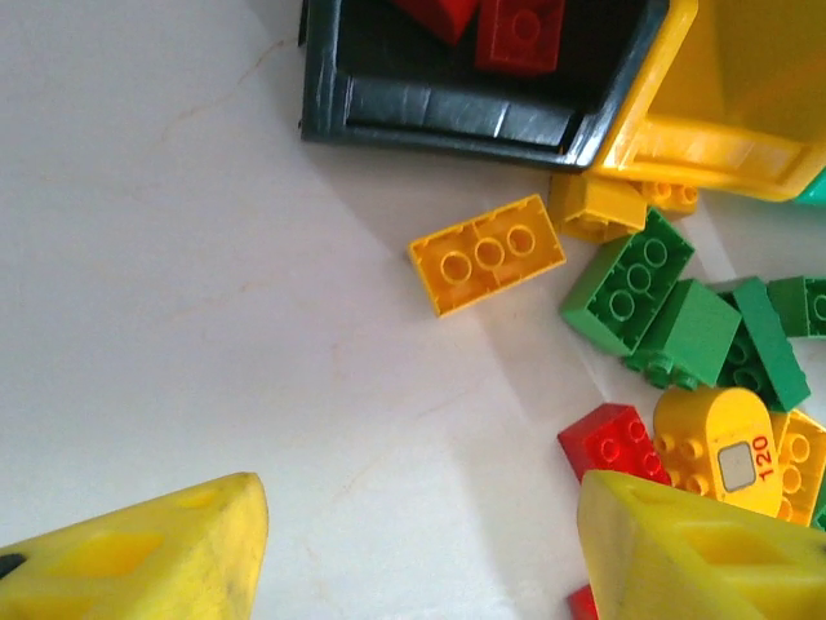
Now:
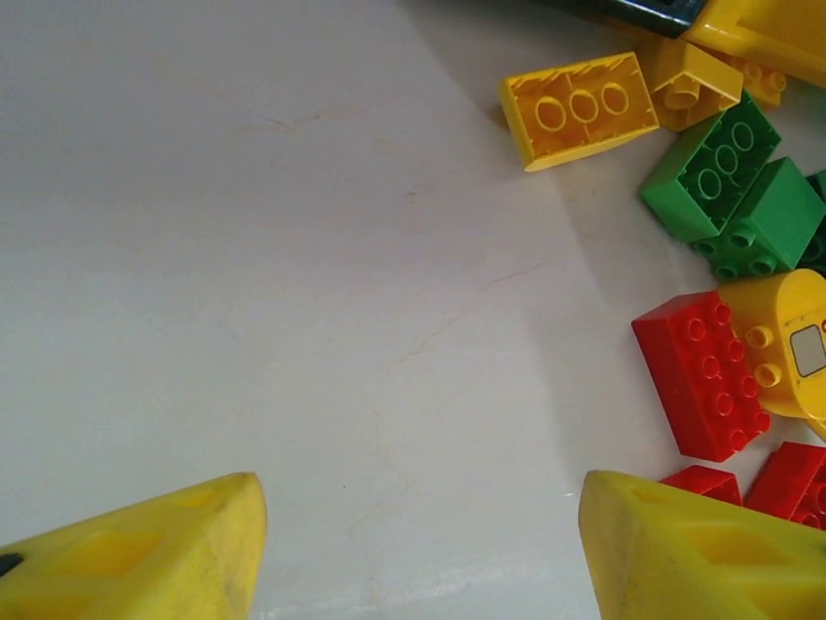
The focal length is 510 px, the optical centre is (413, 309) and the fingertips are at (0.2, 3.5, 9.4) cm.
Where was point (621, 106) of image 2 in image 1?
[527, 247]
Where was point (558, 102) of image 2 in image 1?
[463, 254]
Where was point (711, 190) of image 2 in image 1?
[624, 311]
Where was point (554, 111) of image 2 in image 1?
[459, 264]
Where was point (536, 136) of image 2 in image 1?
[442, 291]
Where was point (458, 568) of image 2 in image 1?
out of view
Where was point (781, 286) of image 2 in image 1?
[712, 403]
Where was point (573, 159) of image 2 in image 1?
[486, 298]
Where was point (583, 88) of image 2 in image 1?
[488, 236]
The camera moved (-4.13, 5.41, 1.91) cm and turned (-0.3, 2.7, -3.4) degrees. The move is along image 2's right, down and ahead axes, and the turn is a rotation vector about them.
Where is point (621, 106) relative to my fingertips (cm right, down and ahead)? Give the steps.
Same point in image 1: (527, 247)
Lens distortion: small
With the camera's turn undone = (527, 247) rotated by (0.3, -2.7, 3.4) degrees = (506, 251)
Disparity in y = 251 − 106 = 145 px
Pixels from centre = 251 − 309 = -58 px
Depth = (focal length × move down − pixels from centre × move ahead) ÷ disparity = (510 × 5.41 − (-58) × 1.91) ÷ 145 = (2759.1 − (-110.78)) ÷ 145 = 2869.88 ÷ 145 = 19.8 cm
Right of the camera ≈ 8.2 cm
Down from the camera ≈ -8.0 cm
From the fingertips = (right, down, depth) − fingertips = (8.2, -8.0, 19.8) − (0.2, 3.5, 9.4) = (8.0, -11.5, 10.4) cm
Between the fingers? no
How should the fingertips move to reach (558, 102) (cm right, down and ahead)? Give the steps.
Same point in image 1: (463, 254)
Lens distortion: small
With the camera's turn undone = (463, 254) rotated by (0.3, -2.7, 3.4) degrees = (442, 254)
Disparity in y = 254 − 102 = 152 px
Pixels from centre = 254 − 309 = -55 px
Depth = (focal length × move down − pixels from centre × move ahead) ÷ disparity = (510 × 5.41 − (-55) × 1.91) ÷ 152 = (2759.1 − (-105.05)) ÷ 152 = 2864.15 ÷ 152 = 18.8 cm
Right of the camera = (x − centre x) × depth ÷ focal length = (558 − 413) × 18.8 ÷ 510 = 5.3 cm
Down from the camera = (y − centre y) × depth ÷ focal length = (102 − 309) × 18.8 ÷ 510 = -7.6 cm
From the fingertips = (right, down, depth) − fingertips = (5.3, -7.6, 18.8) − (0.2, 3.5, 9.4) = (5.1, -11.1, 9.4) cm
Between the fingers? no
